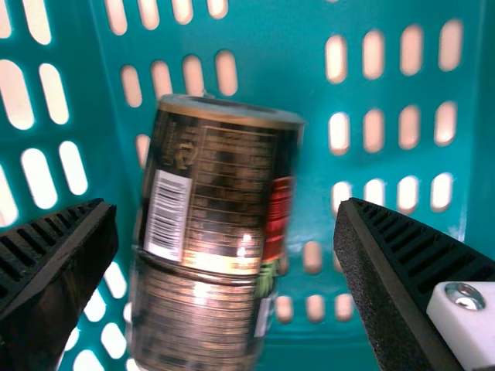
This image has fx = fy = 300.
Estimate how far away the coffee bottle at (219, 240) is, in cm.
11.0
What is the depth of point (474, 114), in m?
0.148
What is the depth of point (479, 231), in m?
0.157
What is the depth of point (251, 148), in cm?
10.1
